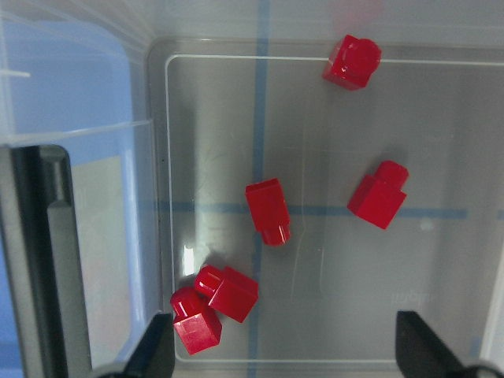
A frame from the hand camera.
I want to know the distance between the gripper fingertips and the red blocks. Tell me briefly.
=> It's 0.159 m.
